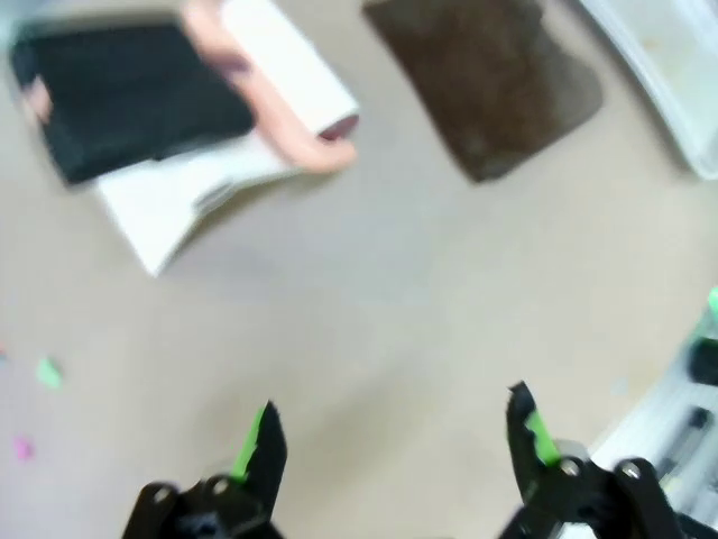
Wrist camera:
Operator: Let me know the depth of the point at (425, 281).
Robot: About 26.7 cm from the camera.
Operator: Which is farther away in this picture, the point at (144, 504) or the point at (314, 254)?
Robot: Farther: the point at (314, 254)
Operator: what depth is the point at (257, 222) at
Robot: The point at (257, 222) sits about 24.9 cm away.
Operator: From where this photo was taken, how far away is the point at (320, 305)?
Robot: 25.4 cm, roughly.
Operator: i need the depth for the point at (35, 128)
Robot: It's roughly 22.0 cm from the lens.
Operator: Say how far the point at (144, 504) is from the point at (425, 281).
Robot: About 22.0 cm apart.
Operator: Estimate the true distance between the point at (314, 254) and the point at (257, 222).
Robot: They're about 4.1 cm apart.
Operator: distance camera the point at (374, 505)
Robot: Its depth is about 25.8 cm.
